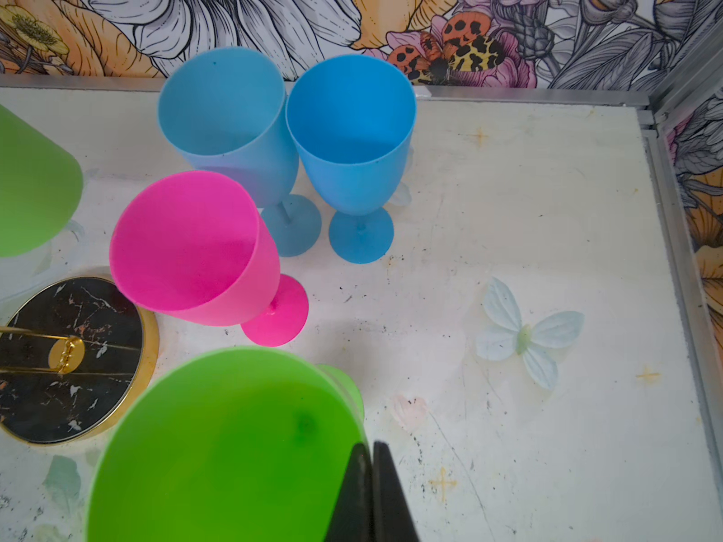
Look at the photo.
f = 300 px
(1) Quick one: pixel column 551, row 161 nearer the lens than pixel column 543, row 491?
Solution: no
(2) Where along the depth axis is pixel column 591, row 400, counting from the camera (mm)?
Solution: approx. 287 millimeters
(3) what's the real distance pixel column 543, row 491 to pixel column 14, row 245
Use mm.
Solution: approx. 443 millimeters
(4) What's the depth to pixel column 14, row 245 (mm)?
Solution: approx. 198 millimeters
(5) Checking: how far is pixel column 22, row 471 from my camera right now (mm)?
Solution: approx. 294 millimeters
(6) how far away is pixel column 591, row 400 from pixel column 551, row 161
Use mm.
Solution: approx. 260 millimeters
(7) please estimate depth for pixel column 73, row 519
Use mm.
Solution: approx. 278 millimeters
(8) i need the depth for pixel column 313, row 274
Use mm.
Solution: approx. 341 millimeters
